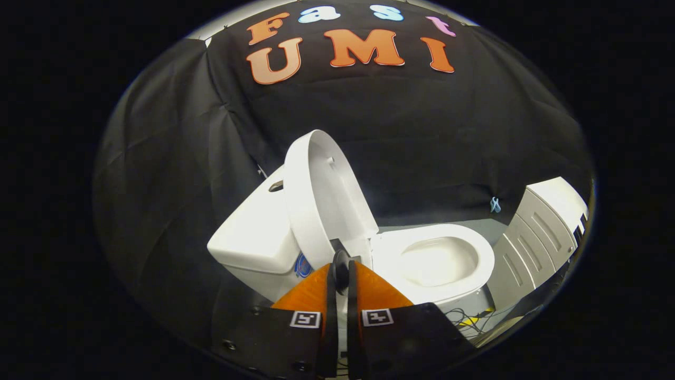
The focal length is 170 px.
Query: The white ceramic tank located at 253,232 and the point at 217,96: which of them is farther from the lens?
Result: The point at 217,96.
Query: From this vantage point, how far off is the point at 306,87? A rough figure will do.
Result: Around 27 in.
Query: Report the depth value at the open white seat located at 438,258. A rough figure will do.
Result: Around 20 in.
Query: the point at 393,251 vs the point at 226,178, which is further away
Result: The point at 226,178.
